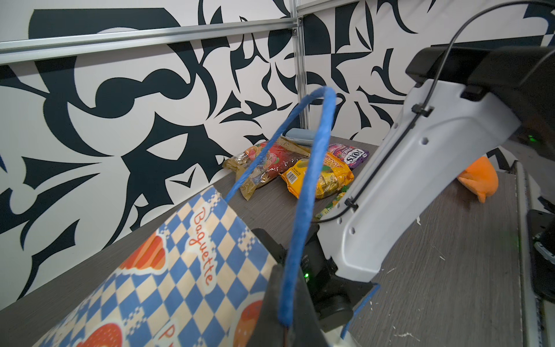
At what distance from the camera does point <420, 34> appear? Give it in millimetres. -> Around 559 millimetres.
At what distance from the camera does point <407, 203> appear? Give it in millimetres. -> Around 163 millimetres.
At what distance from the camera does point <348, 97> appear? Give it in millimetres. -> Around 787 millimetres.
